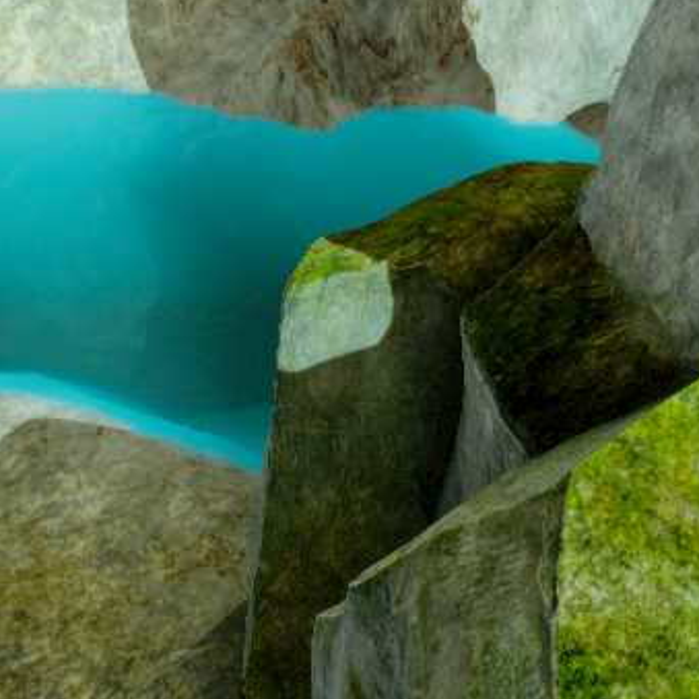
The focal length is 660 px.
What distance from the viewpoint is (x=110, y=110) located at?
21.9 metres

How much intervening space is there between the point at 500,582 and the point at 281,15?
2074 cm

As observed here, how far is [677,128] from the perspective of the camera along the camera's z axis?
449cm

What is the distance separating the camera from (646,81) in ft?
16.6

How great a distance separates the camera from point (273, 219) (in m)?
21.4

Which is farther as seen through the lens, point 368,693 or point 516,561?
point 368,693

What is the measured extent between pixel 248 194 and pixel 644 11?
41.7 ft

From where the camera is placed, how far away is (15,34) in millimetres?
22343

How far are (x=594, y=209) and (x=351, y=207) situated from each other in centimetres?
1522

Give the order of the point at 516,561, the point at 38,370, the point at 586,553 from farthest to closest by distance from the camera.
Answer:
the point at 38,370
the point at 516,561
the point at 586,553

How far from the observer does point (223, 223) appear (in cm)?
2165

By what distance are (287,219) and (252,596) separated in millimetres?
14966

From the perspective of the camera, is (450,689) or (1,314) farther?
(1,314)

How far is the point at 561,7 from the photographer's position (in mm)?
19896

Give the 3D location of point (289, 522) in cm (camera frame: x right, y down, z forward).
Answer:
(-71, 212, 782)

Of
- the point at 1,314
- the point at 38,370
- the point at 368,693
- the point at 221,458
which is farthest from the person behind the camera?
the point at 1,314

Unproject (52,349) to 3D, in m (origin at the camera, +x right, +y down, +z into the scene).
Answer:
(-8.72, 0.14, 20.31)

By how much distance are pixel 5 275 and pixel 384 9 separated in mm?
13888

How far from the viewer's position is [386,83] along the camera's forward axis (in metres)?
20.9

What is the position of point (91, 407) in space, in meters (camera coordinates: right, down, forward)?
(-4.88, 1.18, 12.91)

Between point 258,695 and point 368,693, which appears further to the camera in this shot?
point 258,695

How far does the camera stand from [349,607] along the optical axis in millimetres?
4271

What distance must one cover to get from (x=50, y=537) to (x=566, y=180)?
9.18 m
